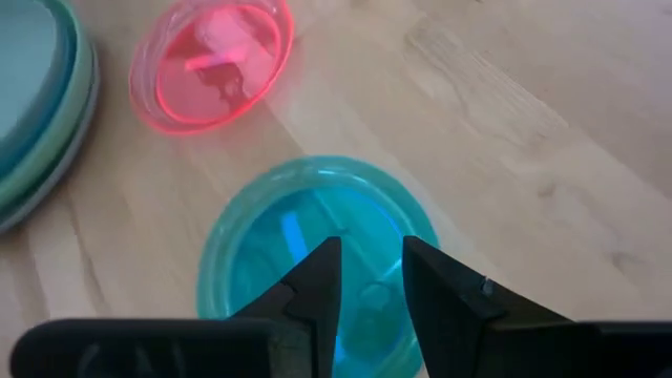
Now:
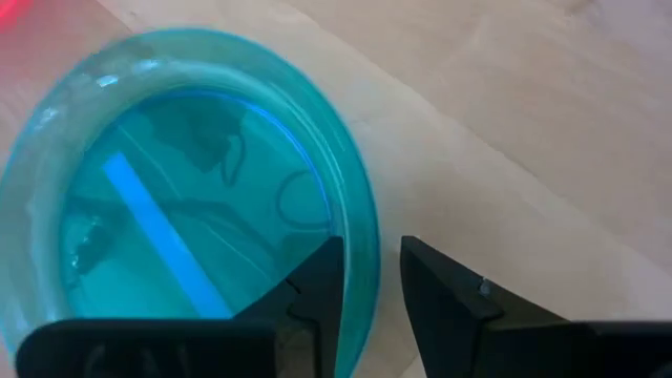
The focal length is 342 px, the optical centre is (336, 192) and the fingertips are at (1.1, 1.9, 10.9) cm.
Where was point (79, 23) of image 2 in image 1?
[272, 142]
